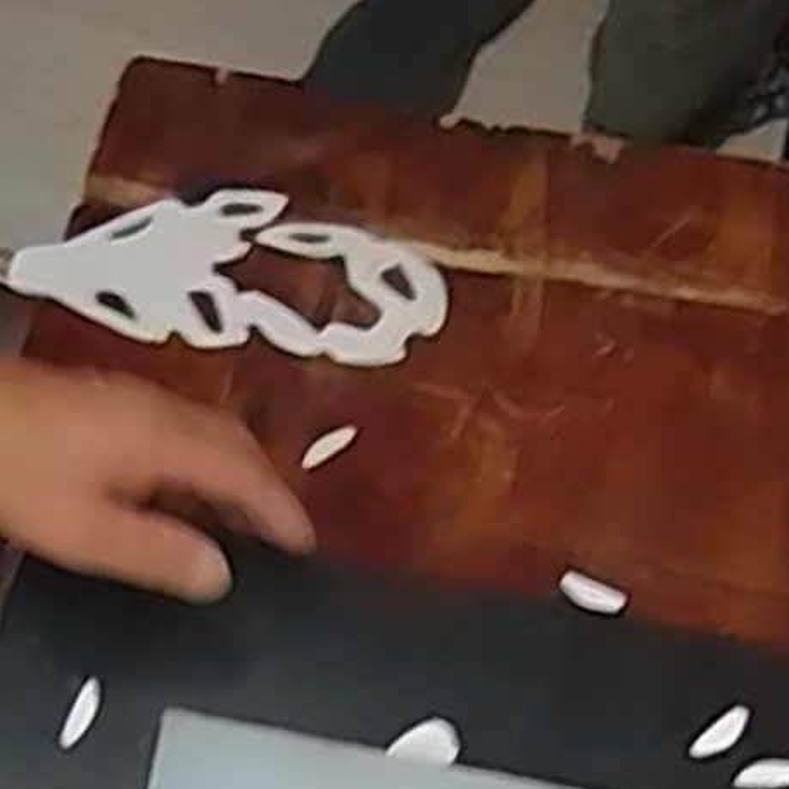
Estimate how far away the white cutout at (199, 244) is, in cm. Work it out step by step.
Opposite edges: (11, 257), (449, 304)
Real size ~ 24.0 cm
Size in the image = sqrt((449 - 11)**2 + (304 - 257)**2) = 441 px
Focal length ~ 1330 px
Depth = focal length * real size / size in the image = 1330 * 24.0 / 441 = 72.4 cm
